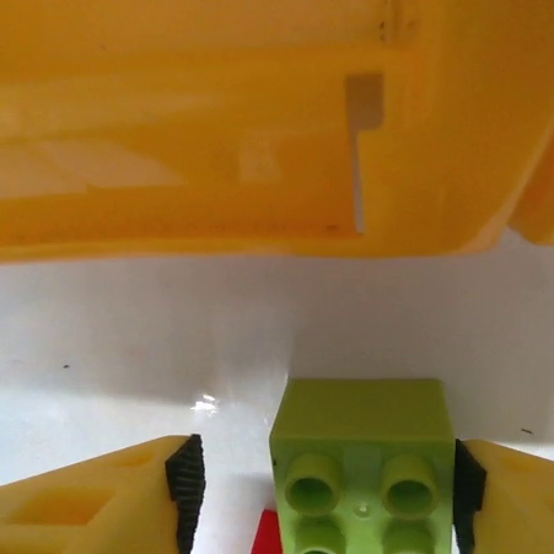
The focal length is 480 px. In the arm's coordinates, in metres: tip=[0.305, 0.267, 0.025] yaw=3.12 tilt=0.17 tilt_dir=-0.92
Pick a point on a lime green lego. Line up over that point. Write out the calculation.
Lime green lego: at (362, 448)
Where the gripper would land: (327, 461)
Offset right in the picture ≈ 0.008 m
Offset up in the picture ≈ 0.010 m
Picture right, in the arm's axes = (cos(yaw), sin(yaw)) = (cos(3.12), sin(3.12)) = (-1.000, 0.022)
Picture up, in the arm's axes = (-sin(yaw), cos(yaw)) = (-0.022, -1.000)
Move = offset right × picture right + offset up × picture up = 0.008 × (-1.000, 0.022) + 0.010 × (-0.022, -1.000) = (-0.008, -0.010) m
Target = tip + move = (0.305, 0.267) + (-0.008, -0.010) = (0.297, 0.257) m
Length of the move = √((-0.008)² + (-0.010)²) = 0.013 m
Lined up already (within 0.02 m)? 0.013 < 0.02, so yes
